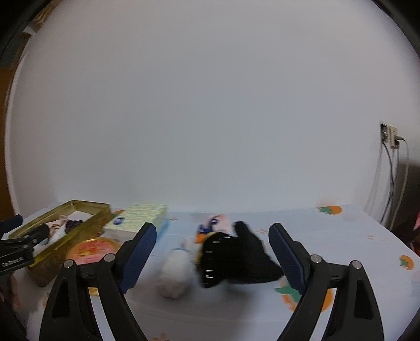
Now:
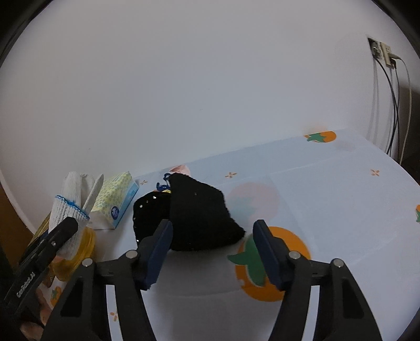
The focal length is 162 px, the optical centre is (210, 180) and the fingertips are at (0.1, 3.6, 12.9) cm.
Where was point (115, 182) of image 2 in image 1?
[154, 210]
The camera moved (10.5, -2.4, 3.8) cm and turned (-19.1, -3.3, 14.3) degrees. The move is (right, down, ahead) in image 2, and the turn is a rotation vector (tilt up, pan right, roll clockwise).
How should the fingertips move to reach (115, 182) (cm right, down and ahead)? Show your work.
In image 1: (154, 210)
Lens distortion: too large to triangulate
Depth ≈ 29.5 cm
Right of the camera ≈ -19.7 cm
Down from the camera ≈ 0.4 cm
From the fingertips = (right, down, depth) − fingertips = (-19.7, 0.4, 29.5) − (0.1, 3.6, 12.9) = (-19.8, -3.2, 16.6) cm
Between the fingers? no
